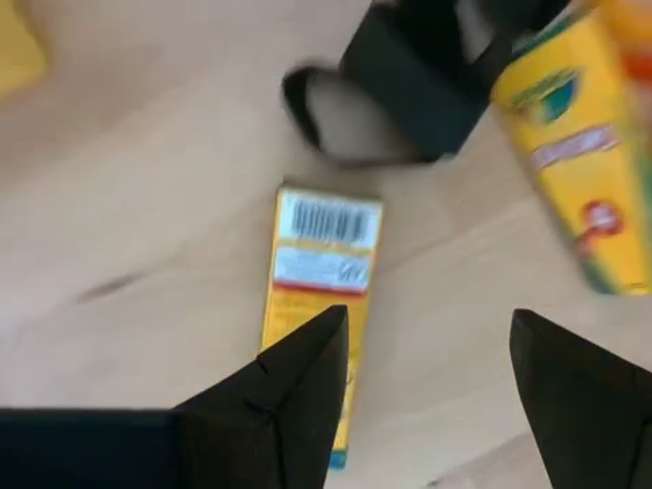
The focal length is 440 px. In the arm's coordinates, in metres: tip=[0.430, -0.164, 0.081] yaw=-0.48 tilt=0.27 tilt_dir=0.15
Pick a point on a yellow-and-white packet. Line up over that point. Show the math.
Yellow-and-white packet: pixel (321, 264)
Going straight down, the gripper lands at: (374, 266)
Error right in the image ~ -0.022 m
Error up in the image ~ 0.002 m
Image right, in the arm's axes = (cos(yaw), sin(yaw)) = (cos(-0.48), sin(-0.48)) = (0.887, -0.462)
Image up, in the arm's axes = (-sin(yaw), cos(yaw)) = (0.462, 0.887)
Move = error right * image right + error up * image up = -0.022 * (0.887, -0.462) + 0.002 * (0.462, 0.887) = (-0.019, 0.012) m
Target = tip + move = (0.430, -0.164) + (-0.019, 0.012) = (0.411, -0.152) m
Distance to move = sqrt((-0.019)**2 + 0.012**2) = 0.022 m
Already lined up (within 0.02 m)? 0.022 >= 0.02, so no
